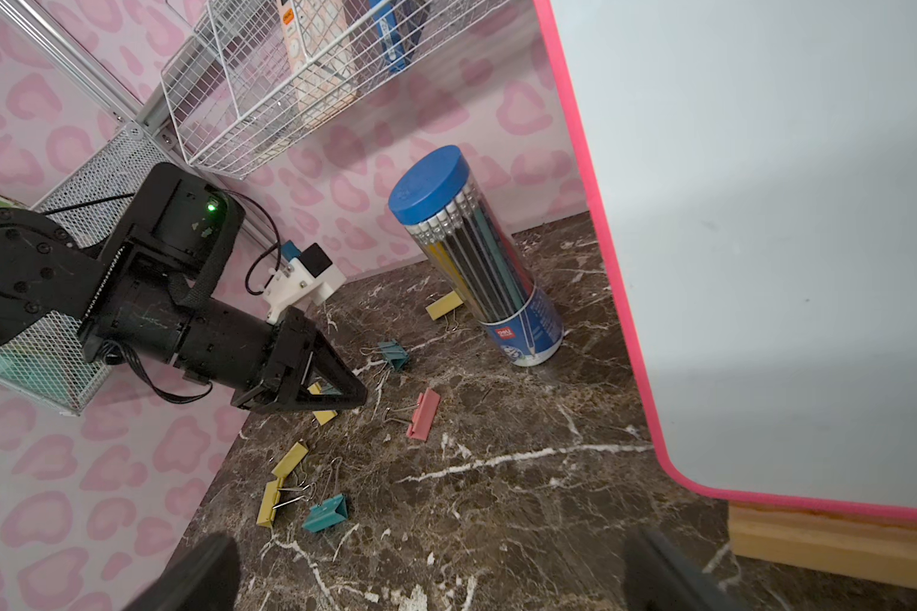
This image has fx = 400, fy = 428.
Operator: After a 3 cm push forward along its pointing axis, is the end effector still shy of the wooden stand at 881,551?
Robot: yes
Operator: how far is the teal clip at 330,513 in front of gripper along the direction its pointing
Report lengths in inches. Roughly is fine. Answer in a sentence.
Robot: The remaining forward travel before the fingers are even with the teal clip at 330,513 is 10 in.
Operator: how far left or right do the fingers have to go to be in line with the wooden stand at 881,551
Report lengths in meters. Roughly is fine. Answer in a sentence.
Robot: The lateral shift required before the jaws line up with the wooden stand at 881,551 is 0.19 m to the right.
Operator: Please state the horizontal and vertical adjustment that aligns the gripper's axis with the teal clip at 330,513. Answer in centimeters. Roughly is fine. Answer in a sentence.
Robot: To center the teal clip at 330,513 on the tool axis, the gripper moves 10 cm to the left and 28 cm down.
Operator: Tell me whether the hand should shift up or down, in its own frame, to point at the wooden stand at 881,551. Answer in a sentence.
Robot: In the end effector's frame, the vertical direction toward the wooden stand at 881,551 is down.
